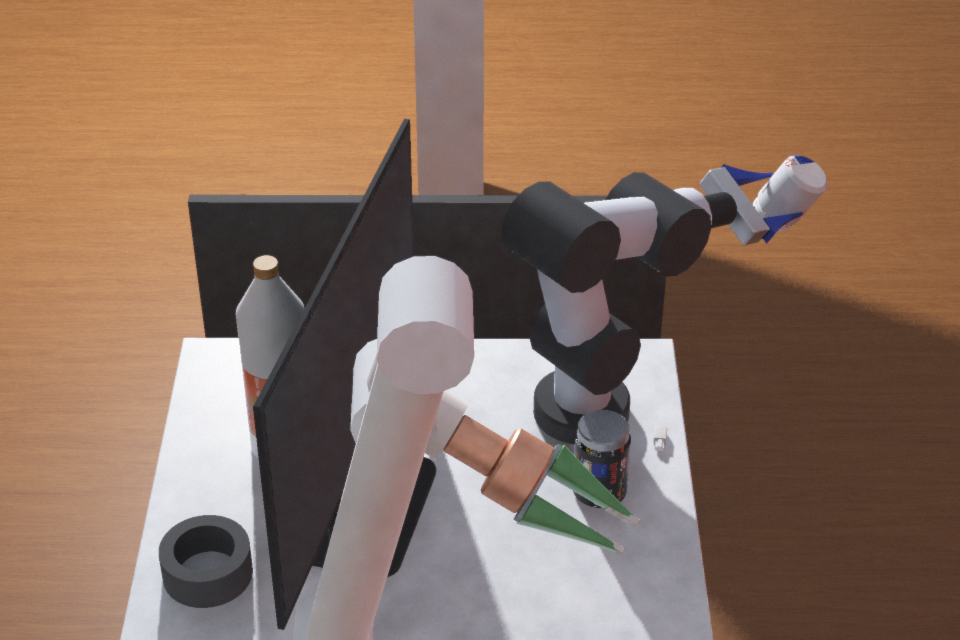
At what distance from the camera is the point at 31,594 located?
3.11 m

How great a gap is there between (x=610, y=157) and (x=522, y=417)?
6.353 ft

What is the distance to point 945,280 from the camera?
151.07 inches

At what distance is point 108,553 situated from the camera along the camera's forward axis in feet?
10.47

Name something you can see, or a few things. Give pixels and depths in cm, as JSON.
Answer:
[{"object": "jar", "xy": [791, 189], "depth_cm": 241.5}, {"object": "plug", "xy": [660, 437], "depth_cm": 232.4}]

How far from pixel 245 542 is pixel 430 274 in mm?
676

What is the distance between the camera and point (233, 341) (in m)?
2.50

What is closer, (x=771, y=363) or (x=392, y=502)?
(x=392, y=502)

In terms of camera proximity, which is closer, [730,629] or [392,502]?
[392,502]

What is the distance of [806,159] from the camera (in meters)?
2.44

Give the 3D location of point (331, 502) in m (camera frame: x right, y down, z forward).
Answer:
(-0.182, 0.224, 2.089)

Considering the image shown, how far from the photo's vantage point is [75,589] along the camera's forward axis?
3122 mm

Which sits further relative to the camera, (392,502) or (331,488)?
(331,488)

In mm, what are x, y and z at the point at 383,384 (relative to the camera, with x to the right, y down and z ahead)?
(-91, 61, 1614)

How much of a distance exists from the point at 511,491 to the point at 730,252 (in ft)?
7.41

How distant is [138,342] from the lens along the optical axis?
3.66m

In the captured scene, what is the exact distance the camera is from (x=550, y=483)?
2.27 metres

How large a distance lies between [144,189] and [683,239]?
2157mm
